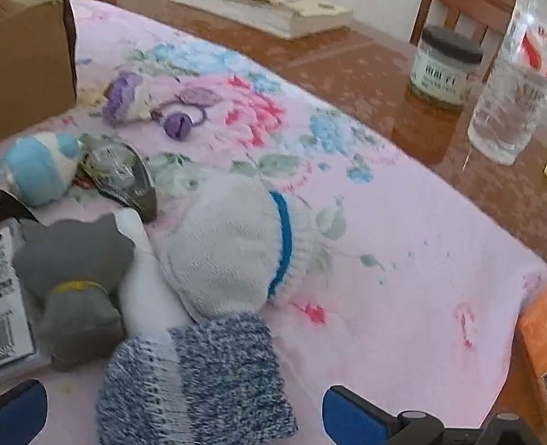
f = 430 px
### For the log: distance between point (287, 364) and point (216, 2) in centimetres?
roughly 52.1 centimetres

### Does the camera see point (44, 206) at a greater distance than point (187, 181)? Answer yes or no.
no

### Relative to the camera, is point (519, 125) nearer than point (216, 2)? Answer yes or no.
yes

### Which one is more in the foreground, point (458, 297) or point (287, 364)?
point (287, 364)

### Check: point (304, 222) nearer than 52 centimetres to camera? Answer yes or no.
yes

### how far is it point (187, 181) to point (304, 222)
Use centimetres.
roughly 10.1 centimetres

